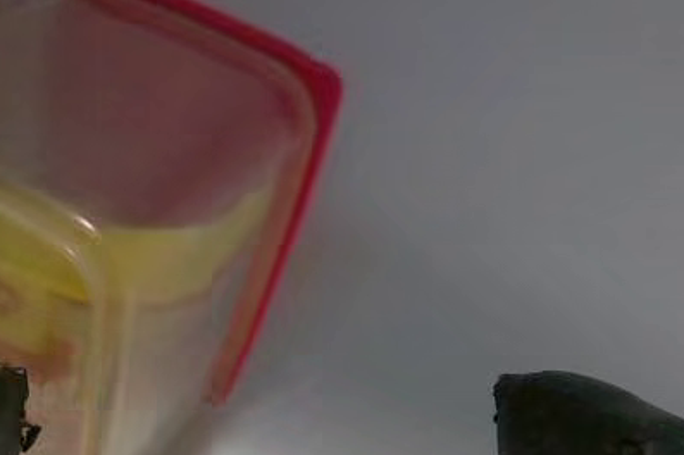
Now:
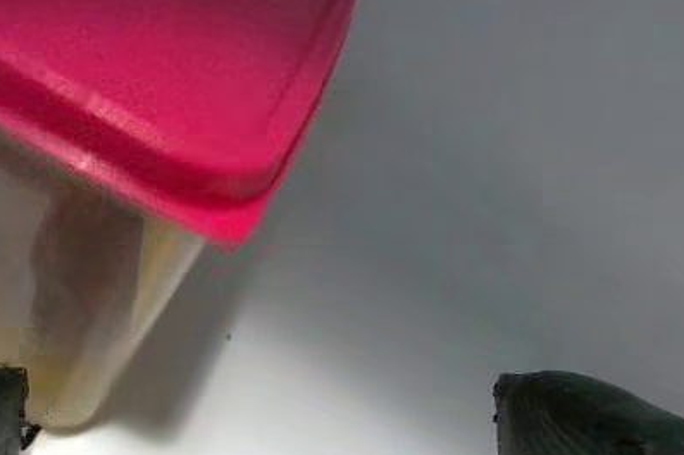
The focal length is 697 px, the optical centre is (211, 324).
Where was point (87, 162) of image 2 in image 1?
moved
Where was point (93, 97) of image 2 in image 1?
moved
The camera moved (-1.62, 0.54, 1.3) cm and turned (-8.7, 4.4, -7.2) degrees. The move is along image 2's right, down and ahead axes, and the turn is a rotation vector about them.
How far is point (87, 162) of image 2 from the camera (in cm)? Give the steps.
Same point in image 1: it moved, so can't triangulate
Depth by eye ~ 8.2 cm
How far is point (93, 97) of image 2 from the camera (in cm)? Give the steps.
Same point in image 1: it moved, so can't triangulate
Depth by eye ~ 7.9 cm
